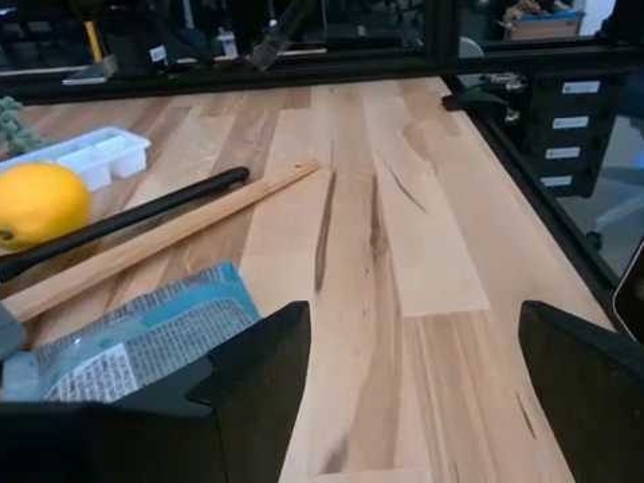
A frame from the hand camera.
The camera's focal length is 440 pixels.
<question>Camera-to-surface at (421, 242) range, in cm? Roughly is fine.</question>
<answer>26 centimeters</answer>
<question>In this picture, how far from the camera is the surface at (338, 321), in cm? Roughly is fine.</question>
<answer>22 centimeters</answer>
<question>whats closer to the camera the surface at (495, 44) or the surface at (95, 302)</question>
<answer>the surface at (95, 302)</answer>
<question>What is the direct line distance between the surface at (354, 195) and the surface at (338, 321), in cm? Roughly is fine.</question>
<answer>12 centimeters</answer>
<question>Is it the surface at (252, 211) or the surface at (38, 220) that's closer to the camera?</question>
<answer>the surface at (38, 220)</answer>
